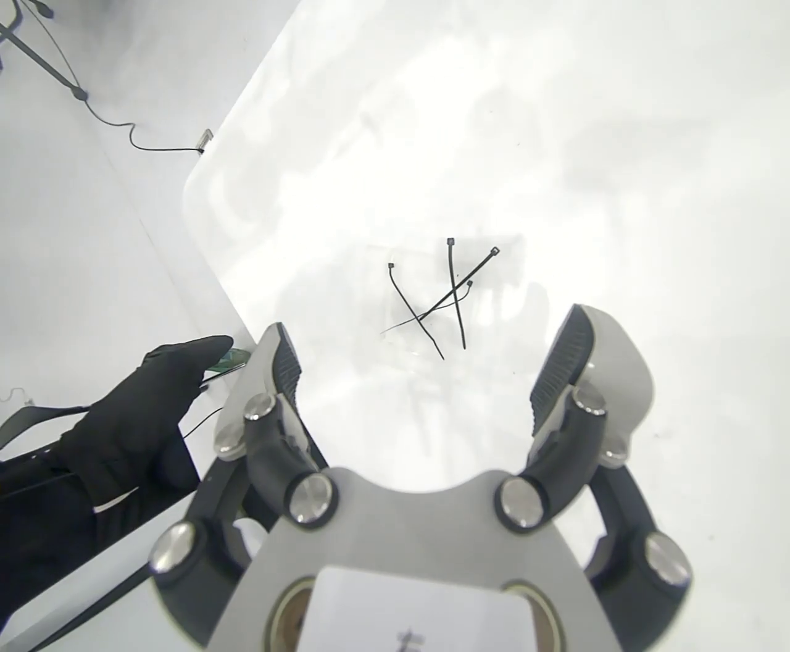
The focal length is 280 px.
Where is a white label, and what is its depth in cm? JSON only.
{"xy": [358, 610], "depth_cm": 4.2}
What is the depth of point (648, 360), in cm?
18.9
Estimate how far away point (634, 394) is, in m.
0.077
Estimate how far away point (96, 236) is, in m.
1.561
